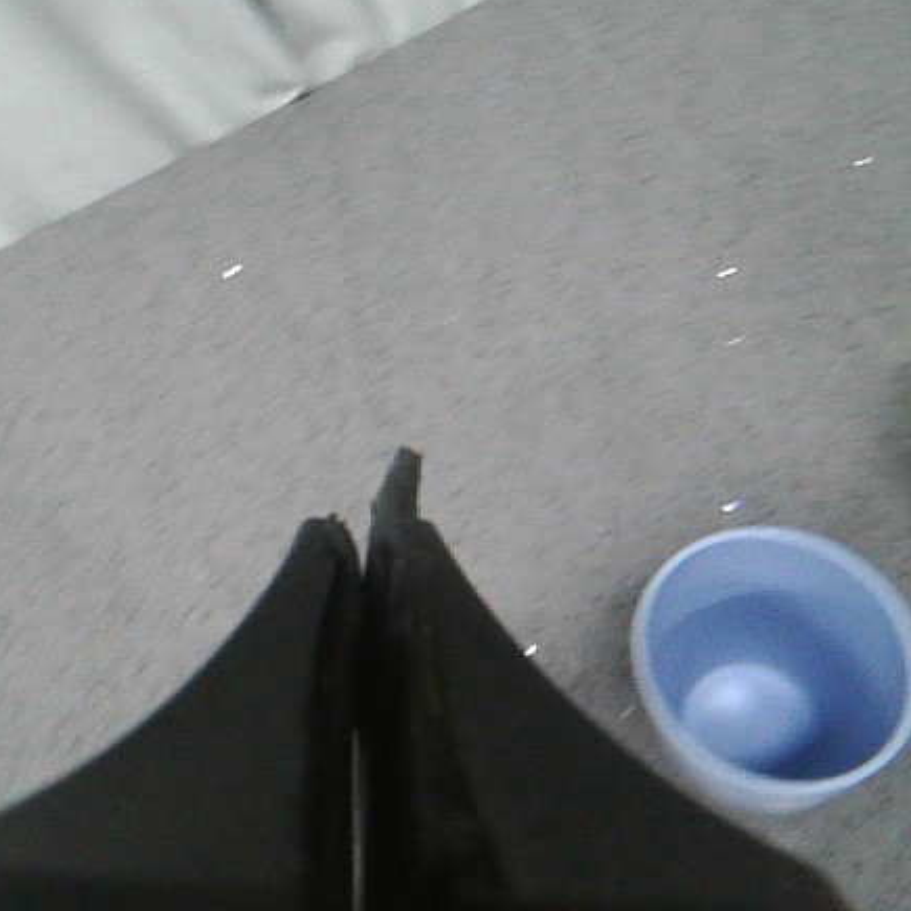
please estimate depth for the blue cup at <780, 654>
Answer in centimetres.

Approximately 37.8 centimetres.

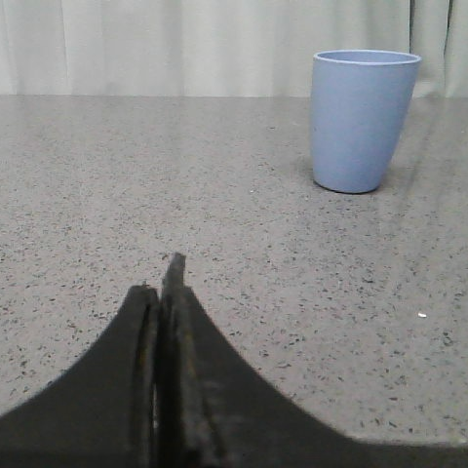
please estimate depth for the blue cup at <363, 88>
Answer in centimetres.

Approximately 35.1 centimetres.

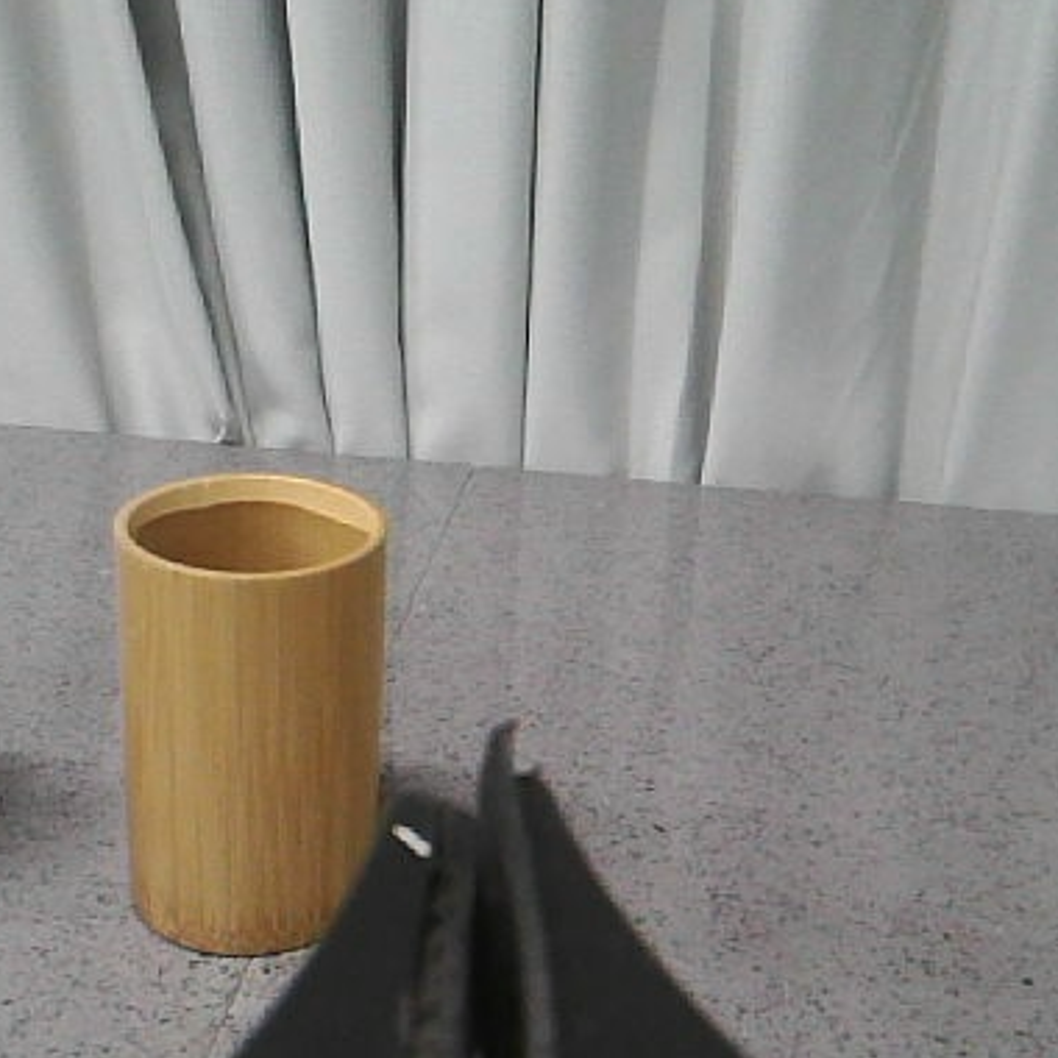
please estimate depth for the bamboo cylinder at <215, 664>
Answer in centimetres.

Approximately 38.6 centimetres.

